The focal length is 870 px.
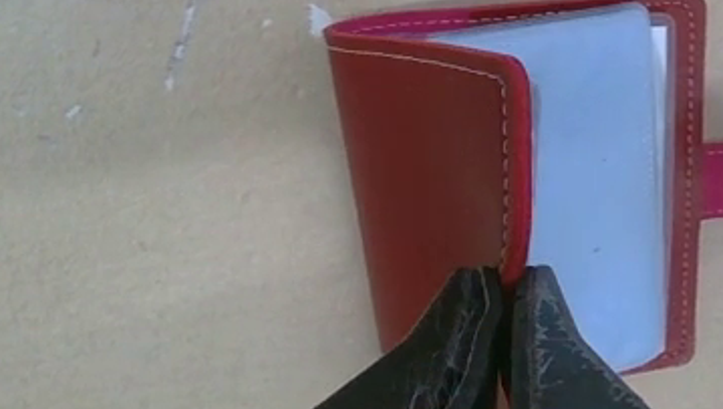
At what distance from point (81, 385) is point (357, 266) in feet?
0.22

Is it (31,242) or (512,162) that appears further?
(31,242)

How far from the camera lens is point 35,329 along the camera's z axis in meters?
0.21

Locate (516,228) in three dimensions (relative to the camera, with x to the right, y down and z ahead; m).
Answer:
(0.025, 0.004, 0.140)

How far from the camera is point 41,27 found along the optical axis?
7.35 inches

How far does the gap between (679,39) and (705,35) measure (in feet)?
0.04

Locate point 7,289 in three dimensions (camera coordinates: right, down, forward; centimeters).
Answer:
(-7.3, 1.7, 20.6)

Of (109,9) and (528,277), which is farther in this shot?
(109,9)

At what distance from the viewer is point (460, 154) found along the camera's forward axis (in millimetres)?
155

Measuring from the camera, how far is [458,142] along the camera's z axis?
15.4cm

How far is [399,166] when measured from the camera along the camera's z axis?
0.18m

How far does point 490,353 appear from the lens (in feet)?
0.34

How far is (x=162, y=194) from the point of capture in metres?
0.20

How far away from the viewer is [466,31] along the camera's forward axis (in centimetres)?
18.7

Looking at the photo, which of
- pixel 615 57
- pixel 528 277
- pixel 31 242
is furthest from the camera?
pixel 31 242

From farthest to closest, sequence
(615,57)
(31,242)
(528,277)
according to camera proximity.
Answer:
1. (31,242)
2. (615,57)
3. (528,277)

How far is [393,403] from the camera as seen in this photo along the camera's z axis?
0.289 ft

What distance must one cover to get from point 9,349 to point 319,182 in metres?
0.07

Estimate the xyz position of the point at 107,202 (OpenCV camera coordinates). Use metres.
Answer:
(-0.052, -0.001, 0.201)

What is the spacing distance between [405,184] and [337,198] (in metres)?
0.03

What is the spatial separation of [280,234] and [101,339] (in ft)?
0.15
